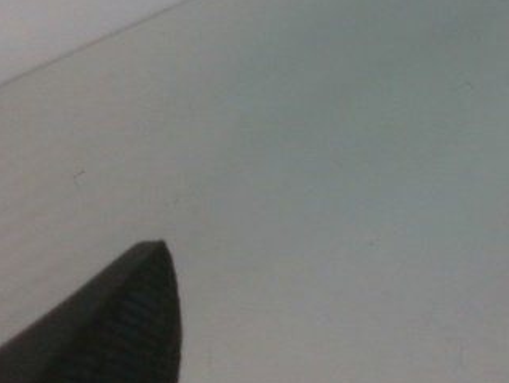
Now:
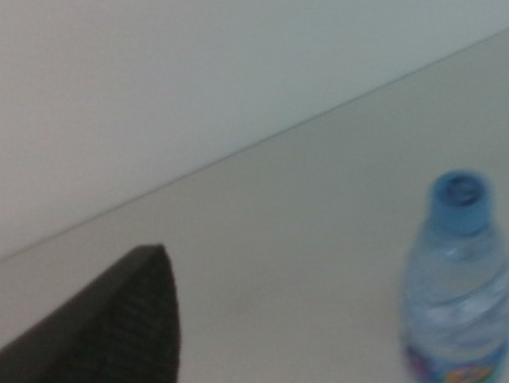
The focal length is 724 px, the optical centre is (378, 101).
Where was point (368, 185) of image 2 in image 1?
[363, 16]
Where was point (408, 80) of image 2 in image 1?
out of view
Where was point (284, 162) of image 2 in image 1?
out of view
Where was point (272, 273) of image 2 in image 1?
[272, 98]
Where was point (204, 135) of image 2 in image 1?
out of view
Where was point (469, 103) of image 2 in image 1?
out of view
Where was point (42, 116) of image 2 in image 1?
out of view
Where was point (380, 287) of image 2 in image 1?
[377, 107]
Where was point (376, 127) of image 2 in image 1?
out of view
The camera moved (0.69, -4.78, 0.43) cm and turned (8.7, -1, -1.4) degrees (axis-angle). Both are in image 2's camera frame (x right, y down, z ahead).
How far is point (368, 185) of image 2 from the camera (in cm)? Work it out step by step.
Match in image 1: (363, 16)
Lens distortion: small
Corrected for the turn = (363, 16) rotated by (-8.7, 1, 1.4) degrees = (376, 126)
Disparity in y = 126 - 185 = -59 px
Pixels from centre = 126 - 101 = 25 px
Depth = (focal length * move down - pixels from centre * move ahead) / disparity = (724 * (-4.78) - 25 * 0.43) / (-59) = (-3460.72 - 10.75) / (-59) = -3471.47 / (-59) = 58.8 cm
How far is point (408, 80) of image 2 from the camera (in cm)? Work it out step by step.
Match in image 1: out of view, so can't triangulate
Depth by eye: about 68.8 cm
